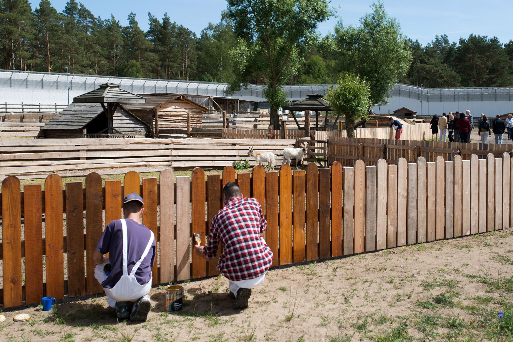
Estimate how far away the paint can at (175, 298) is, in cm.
402.0
